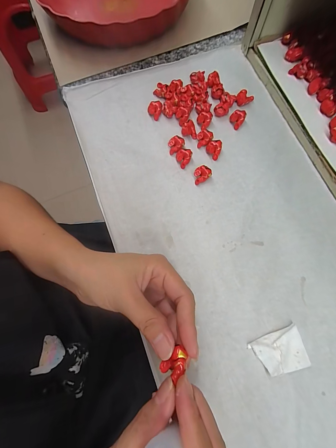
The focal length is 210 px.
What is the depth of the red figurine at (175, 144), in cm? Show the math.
Edges: (169, 152), (184, 140)
Actual size ≈ 2.5 cm
Size in the image = √((184 − 169)² + (152 − 140)²) = 19 px
Distance from the camera = focal length × actual size / size in the image = 210 × 2.5 / 19 = 27.6 cm
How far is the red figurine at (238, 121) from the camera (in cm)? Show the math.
Edges: (245, 110), (232, 125)
Actual size ≈ 2.5 cm
Size in the image = √((245 − 232)² + (125 − 110)²) = 20 px
Distance from the camera = focal length × actual size / size in the image = 210 × 2.5 / 20 = 26.2 cm
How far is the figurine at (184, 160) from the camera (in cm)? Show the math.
Edges: (183, 148), (183, 169)
Actual size ≈ 2.6 cm
Size in the image = 169 − 148 = 21 px
Distance from the camera = focal length × actual size / size in the image = 210 × 2.6 / 21 = 26.0 cm
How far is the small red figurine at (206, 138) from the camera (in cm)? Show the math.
Edges: (205, 129), (205, 146)
Actual size ≈ 2.2 cm
Size in the image = 146 − 129 = 17 px
Distance from the camera = focal length × actual size / size in the image = 210 × 2.2 / 17 = 27.2 cm
